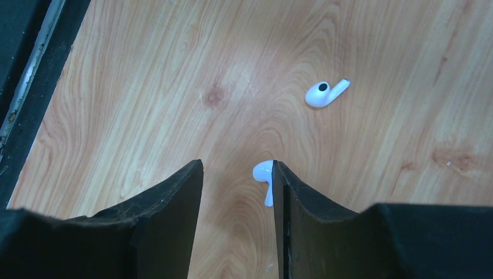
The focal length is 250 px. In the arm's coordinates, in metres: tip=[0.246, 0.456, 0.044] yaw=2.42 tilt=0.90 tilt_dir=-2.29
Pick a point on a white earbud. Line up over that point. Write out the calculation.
White earbud: pixel (321, 96)
Spot straight below the gripper: (236, 164)
Gap right in the picture ≈ 0.058 m
Gap up in the picture ≈ 0.046 m
Picture right, in the arm's axes = (cos(yaw), sin(yaw)) = (cos(2.42), sin(2.42)) = (-0.751, 0.661)
Picture up, in the arm's axes = (-sin(yaw), cos(yaw)) = (-0.661, -0.751)
Move = gap right · picture right + gap up · picture up = 0.058 · (-0.751, 0.661) + 0.046 · (-0.661, -0.751) = (-0.074, 0.004) m
Goal = tip + move = (0.246, 0.456) + (-0.074, 0.004) = (0.172, 0.460) m
Length of the move = √((-0.074)² + 0.004²) = 0.074 m
Lined up before the move (within 0.02 m)? 0.074 ≥ 0.02, so no
